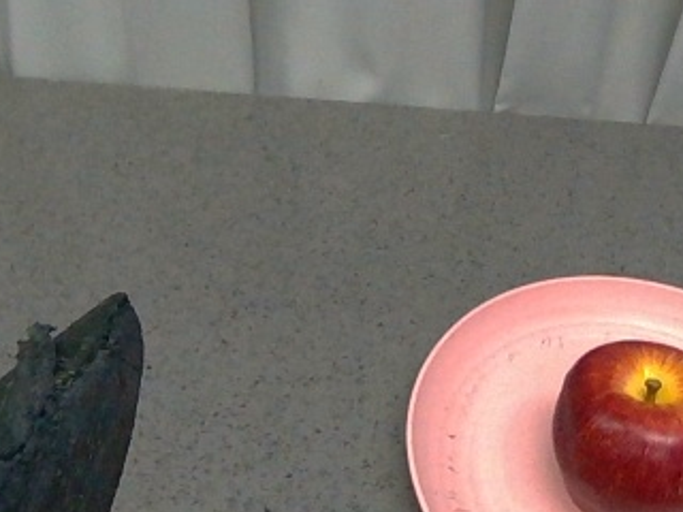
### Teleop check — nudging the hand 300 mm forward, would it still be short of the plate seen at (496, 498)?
No.

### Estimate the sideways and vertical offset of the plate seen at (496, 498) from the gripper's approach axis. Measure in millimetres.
It's 31 mm to the right and 265 mm down.

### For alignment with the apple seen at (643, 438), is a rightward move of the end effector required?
Yes.

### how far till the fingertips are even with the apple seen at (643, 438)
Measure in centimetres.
17 cm ahead.

